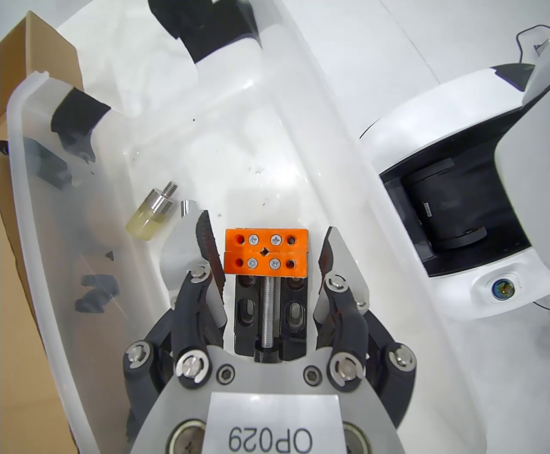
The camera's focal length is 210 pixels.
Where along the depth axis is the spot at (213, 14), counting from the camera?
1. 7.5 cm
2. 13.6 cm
2. 13.6 cm
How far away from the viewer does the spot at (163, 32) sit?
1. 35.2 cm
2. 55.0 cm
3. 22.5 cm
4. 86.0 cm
3. 22.5 cm
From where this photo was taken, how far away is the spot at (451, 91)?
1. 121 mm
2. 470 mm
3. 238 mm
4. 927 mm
2. 470 mm
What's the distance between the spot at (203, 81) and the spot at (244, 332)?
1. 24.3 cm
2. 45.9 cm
1. 24.3 cm
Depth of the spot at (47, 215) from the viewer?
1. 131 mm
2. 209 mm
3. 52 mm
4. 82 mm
1. 131 mm
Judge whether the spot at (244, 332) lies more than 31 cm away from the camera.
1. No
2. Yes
1. No
